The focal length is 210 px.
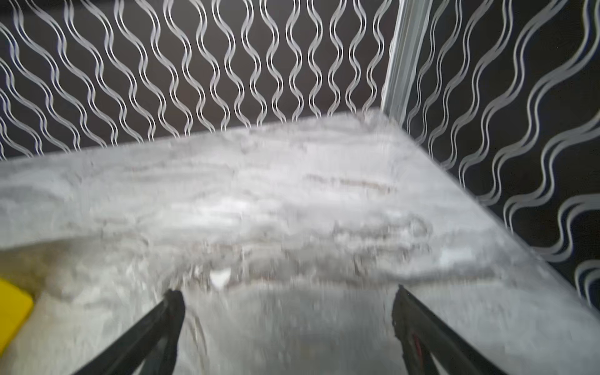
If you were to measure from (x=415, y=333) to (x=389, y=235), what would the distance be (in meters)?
0.158

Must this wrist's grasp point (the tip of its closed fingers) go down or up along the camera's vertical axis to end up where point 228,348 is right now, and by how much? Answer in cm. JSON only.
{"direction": "down", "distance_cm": 7.3}

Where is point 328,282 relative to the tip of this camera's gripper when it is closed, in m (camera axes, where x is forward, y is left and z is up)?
(0.102, -0.036, -0.038)

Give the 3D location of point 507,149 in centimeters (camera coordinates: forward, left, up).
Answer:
(25.4, -26.2, 3.7)

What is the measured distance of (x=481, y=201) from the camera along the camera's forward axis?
11.60 inches

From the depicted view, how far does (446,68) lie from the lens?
0.331m

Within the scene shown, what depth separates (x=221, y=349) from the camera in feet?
0.546

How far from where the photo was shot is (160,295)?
201mm

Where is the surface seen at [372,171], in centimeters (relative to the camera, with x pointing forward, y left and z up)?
(30.6, -11.8, 1.5)

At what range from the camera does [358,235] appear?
23.0cm

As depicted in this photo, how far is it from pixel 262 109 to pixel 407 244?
0.365 m

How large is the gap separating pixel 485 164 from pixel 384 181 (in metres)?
0.137

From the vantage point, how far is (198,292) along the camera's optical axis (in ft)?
0.657

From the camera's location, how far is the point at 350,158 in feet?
1.089

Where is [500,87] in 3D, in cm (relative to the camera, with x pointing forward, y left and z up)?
(25.4, -25.4, 10.7)

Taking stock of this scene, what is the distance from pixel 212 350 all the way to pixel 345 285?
12.0 cm

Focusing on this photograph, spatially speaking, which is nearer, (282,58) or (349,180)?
(349,180)

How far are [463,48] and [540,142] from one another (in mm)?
158

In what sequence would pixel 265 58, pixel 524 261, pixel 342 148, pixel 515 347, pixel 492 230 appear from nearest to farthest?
pixel 515 347 → pixel 524 261 → pixel 492 230 → pixel 342 148 → pixel 265 58

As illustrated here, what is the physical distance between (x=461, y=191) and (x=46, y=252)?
0.509 m

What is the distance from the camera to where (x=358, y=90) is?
44.9 centimetres

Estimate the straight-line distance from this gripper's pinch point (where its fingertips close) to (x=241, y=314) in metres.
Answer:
0.114

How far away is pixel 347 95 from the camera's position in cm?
45.3

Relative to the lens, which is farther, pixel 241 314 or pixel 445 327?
pixel 241 314

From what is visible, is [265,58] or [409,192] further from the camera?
[265,58]

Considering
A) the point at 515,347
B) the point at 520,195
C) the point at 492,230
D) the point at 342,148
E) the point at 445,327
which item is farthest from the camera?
the point at 342,148

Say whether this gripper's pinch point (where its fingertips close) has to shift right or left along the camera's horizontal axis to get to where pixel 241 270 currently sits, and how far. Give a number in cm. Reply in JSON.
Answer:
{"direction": "left", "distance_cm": 4.9}
